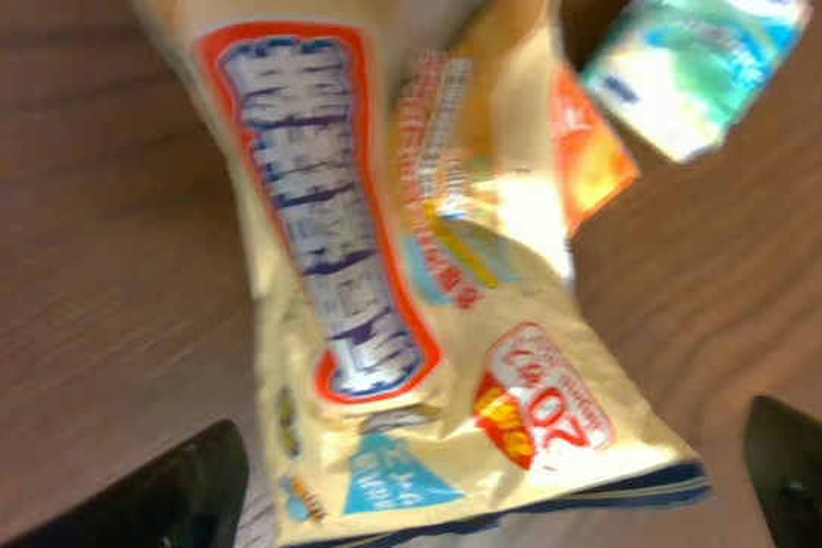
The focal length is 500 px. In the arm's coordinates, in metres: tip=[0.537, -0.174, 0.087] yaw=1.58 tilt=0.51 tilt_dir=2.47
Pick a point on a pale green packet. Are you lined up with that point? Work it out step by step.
Pale green packet: pixel (679, 70)
Where the gripper would land: (430, 394)
Error right in the image ≈ 0.091 m
Error up in the image ≈ 0.101 m
Image right, in the arm's axes = (cos(yaw), sin(yaw)) = (cos(1.58), sin(1.58)) = (-0.009, 1.000)
Image up, in the arm's axes = (-sin(yaw), cos(yaw)) = (-1.000, -0.009)
Move = error right · image right + error up · image up = 0.091 · (-0.009, 1.000) + 0.101 · (-1.000, -0.009) = (-0.102, 0.090) m
New position = tip + move = (0.537, -0.174) + (-0.102, 0.090) = (0.435, -0.084) m
Length of the move = √((-0.102)² + 0.090²) = 0.136 m
Lined up (within 0.02 m)? 0.136 ≥ 0.02, so no
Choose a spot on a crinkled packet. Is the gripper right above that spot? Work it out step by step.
Crinkled packet: pixel (457, 411)
Where the gripper would land: (430, 394)
Error right in the image ≈ 0.008 m
Error up in the image ≈ -0.006 m
Image right, in the arm's axes = (cos(yaw), sin(yaw)) = (cos(1.58), sin(1.58)) = (-0.009, 1.000)
Image up, in the arm's axes = (-sin(yaw), cos(yaw)) = (-1.000, -0.009)
Move = error right · image right + error up · image up = 0.008 · (-0.009, 1.000) + (-0.006) · (-1.000, -0.009) = (0.006, 0.008) m
New position = tip + move = (0.537, -0.174) + (0.006, 0.008) = (0.543, -0.166) m
Length of the move = √(0.006² + 0.008²) = 0.010 m
Lined up (within 0.02 m)? 0.010 < 0.02, so yes
